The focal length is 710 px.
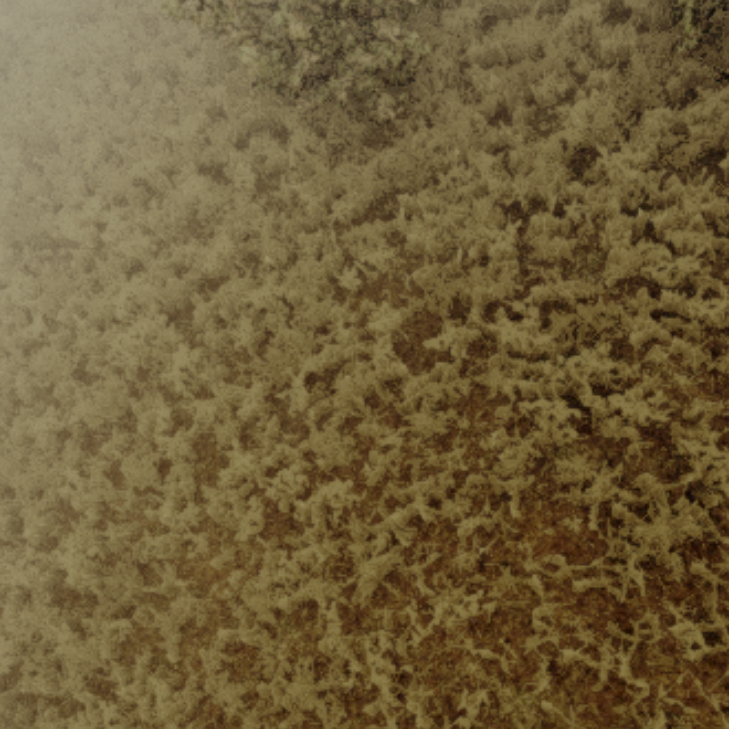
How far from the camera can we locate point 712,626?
6743 mm

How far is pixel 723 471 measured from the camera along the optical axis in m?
6.98

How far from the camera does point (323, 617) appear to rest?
25.4 feet

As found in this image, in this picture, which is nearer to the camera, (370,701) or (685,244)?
(370,701)

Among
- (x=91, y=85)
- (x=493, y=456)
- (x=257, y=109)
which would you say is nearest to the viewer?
(x=493, y=456)

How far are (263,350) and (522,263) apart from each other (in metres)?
3.43

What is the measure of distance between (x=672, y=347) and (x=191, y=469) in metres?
5.68

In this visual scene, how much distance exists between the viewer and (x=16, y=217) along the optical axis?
11322mm

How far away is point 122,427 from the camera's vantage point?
31.7 ft

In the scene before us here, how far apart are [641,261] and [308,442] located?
4.21 meters

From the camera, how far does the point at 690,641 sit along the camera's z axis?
660 cm

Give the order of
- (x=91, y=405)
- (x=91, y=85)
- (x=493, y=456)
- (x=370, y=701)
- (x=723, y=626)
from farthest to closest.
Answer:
(x=91, y=85) > (x=91, y=405) > (x=493, y=456) > (x=370, y=701) > (x=723, y=626)

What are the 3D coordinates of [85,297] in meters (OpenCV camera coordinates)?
(-4.38, -1.05, 10.55)

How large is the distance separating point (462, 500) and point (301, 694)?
8.87 feet

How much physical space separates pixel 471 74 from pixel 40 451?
8177 millimetres

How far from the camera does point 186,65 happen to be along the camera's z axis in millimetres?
11897

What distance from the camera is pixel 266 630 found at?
310 inches

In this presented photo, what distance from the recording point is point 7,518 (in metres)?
9.20

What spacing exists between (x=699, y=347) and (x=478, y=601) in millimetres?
3459

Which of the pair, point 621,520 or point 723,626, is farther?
point 621,520

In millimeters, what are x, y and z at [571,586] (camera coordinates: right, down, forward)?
(2010, 2259, 7413)

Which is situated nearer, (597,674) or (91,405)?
(597,674)

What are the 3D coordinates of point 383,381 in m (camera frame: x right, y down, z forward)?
(0.17, 0.23, 8.94)
